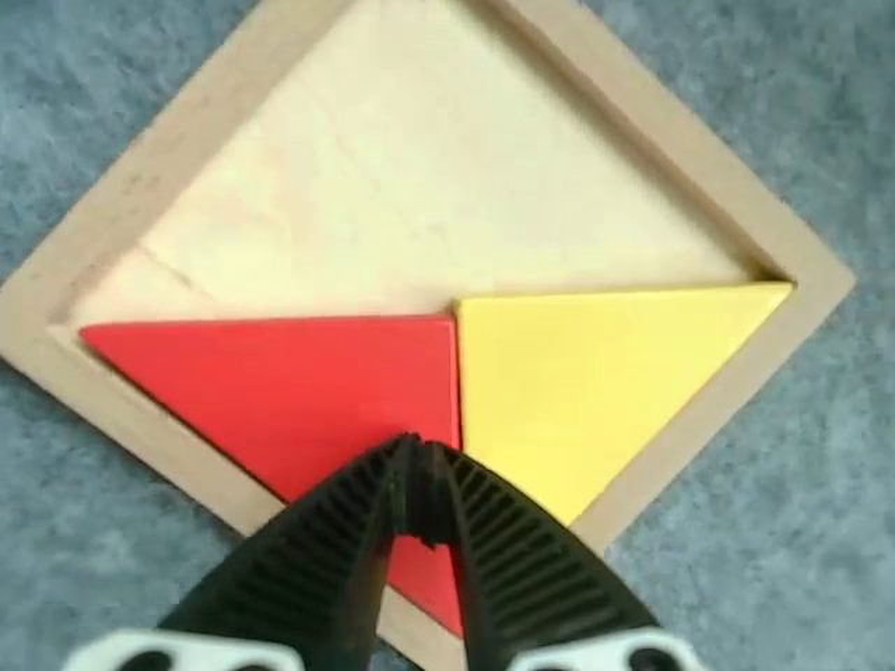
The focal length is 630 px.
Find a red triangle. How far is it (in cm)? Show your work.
Position in the image: (294, 394)
Opposite edges: (268, 321), (273, 491)
Span in pixels = sqrt((273 - 268)^2 + (491 - 321)^2) = 170 px
Physical span ≈ 3.3 cm
Depth = focal length * physical span / span in pixels = 630 * 3.3 / 170 = 12.2 cm
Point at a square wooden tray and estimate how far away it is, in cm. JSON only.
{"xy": [505, 115], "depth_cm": 12.4}
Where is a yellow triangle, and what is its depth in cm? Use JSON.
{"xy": [574, 378], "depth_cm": 12.5}
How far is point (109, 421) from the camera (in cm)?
11.7
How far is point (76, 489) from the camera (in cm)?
12.7
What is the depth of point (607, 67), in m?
0.119
